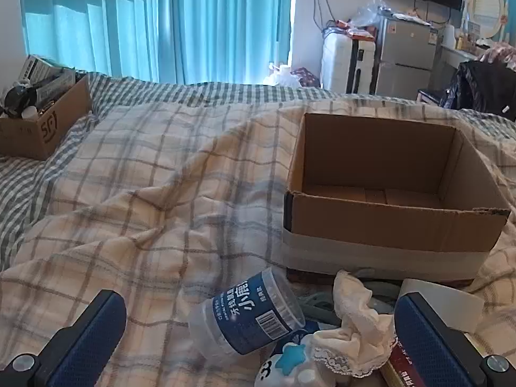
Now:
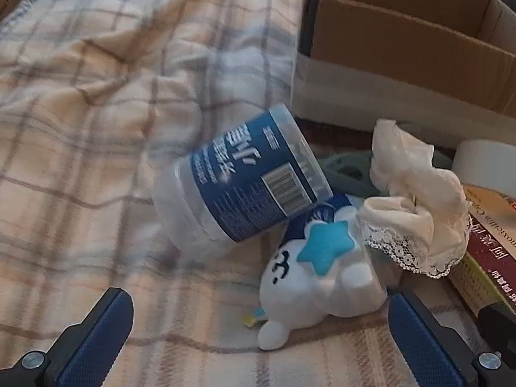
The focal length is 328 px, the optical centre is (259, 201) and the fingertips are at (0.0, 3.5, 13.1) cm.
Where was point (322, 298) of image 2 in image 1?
out of view
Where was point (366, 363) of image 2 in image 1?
out of view
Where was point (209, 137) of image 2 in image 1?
[226, 281]
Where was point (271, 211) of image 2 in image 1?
[262, 337]
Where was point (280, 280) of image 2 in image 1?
[264, 378]
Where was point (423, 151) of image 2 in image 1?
[358, 298]
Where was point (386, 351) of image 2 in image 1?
out of view
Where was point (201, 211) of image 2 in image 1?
[219, 336]
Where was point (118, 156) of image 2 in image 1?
[162, 290]
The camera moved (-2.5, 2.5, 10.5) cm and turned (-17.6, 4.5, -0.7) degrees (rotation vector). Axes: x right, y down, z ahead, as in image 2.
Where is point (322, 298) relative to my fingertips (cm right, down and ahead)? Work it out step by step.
Same point in image 1: out of view, so can't triangulate
Depth ≈ 13.1 cm
Right of the camera ≈ 2.6 cm
Down from the camera ≈ 4.1 cm
Offset = (right, down, depth) - fingertips = (2.6, 4.1, 13.1) - (0.0, 3.5, 13.1) = (2.6, 0.6, 0.0) cm
Would the fingertips close on that exact spot? maybe
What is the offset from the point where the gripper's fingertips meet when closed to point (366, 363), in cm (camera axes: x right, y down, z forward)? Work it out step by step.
Same point in image 1: out of view, so can't triangulate
Depth ≈ 12.7 cm
Right of the camera ≈ 4.7 cm
Down from the camera ≈ 7.2 cm
Offset = (right, down, depth) - fingertips = (4.7, 7.2, 12.7) - (0.0, 3.5, 13.1) = (4.7, 3.7, -0.4) cm
Would the fingertips close on that exact spot? no
